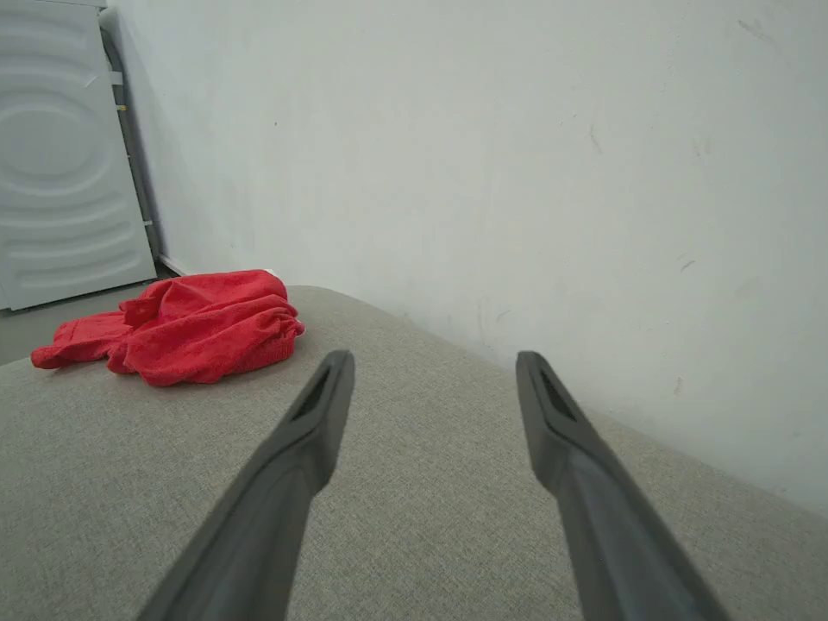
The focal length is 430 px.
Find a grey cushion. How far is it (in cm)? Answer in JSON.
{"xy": [61, 471], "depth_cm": 27.7}
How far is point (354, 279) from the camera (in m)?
0.785
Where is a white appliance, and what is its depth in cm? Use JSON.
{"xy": [0, 67], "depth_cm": 104.9}
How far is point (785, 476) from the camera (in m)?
0.385
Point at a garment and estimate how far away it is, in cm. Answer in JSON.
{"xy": [210, 326], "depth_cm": 37.6}
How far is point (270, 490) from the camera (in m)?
0.071
